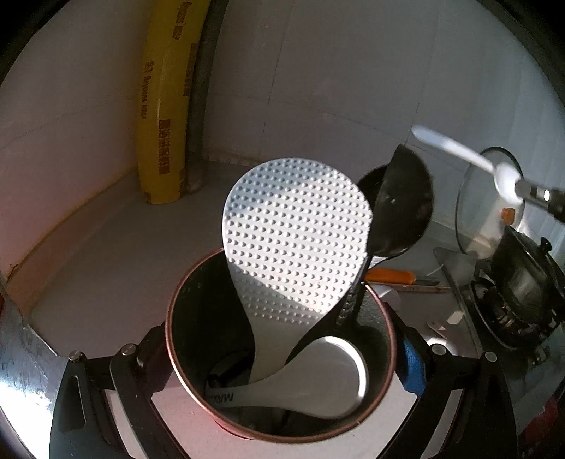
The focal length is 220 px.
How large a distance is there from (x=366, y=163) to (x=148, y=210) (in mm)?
461

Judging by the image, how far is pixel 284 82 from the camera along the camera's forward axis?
0.376 metres

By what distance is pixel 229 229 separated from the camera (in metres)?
0.088

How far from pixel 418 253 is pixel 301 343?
41.0 centimetres

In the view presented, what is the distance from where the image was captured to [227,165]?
487 mm

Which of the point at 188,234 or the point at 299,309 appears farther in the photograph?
the point at 188,234

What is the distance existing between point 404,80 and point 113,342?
0.643m

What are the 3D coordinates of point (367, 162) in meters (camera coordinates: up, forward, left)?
(0.181, 0.467, -0.181)

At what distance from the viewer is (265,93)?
39.3cm

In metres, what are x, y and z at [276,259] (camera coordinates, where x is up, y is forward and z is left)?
(-0.007, 0.086, 0.005)

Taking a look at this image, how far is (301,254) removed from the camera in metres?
0.086

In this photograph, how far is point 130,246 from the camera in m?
0.247

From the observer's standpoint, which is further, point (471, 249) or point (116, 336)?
point (471, 249)

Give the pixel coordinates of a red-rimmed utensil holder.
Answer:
[183, 339]

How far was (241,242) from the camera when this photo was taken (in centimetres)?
8.6

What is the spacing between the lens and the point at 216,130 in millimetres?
449

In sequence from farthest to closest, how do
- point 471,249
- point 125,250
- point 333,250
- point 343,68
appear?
point 471,249 > point 343,68 > point 125,250 > point 333,250

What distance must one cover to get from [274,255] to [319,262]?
1.8 centimetres
